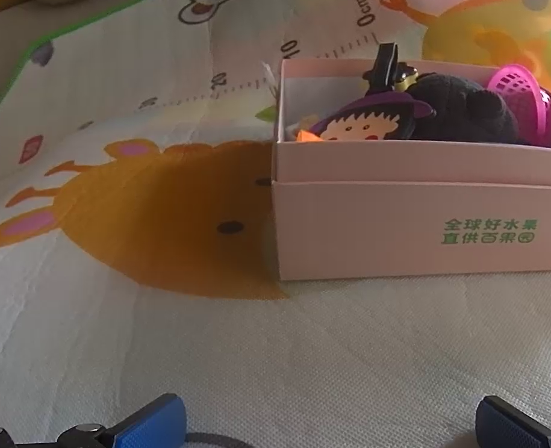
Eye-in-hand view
From the lens, the pink cardboard box located at <462, 221> is about 18.7 cm away.
The distance from the black plush located at <462, 109> to the pink cardboard box located at <462, 221> is 8.4 cm.
The flat cartoon-girl toy located at <365, 121> lies at roughly 25.5 cm from the camera.
In the depth comparison of the cartoon play mat located at <329, 353> and the spot at <262, 173>, the closer one is the cartoon play mat located at <329, 353>.
The front-to-back separation from the black plush located at <462, 109> back to the spot at <250, 121> is 19.8 cm.
Given the spot at <462, 395> and the spot at <422, 305>, the farther one from the lens is the spot at <422, 305>.
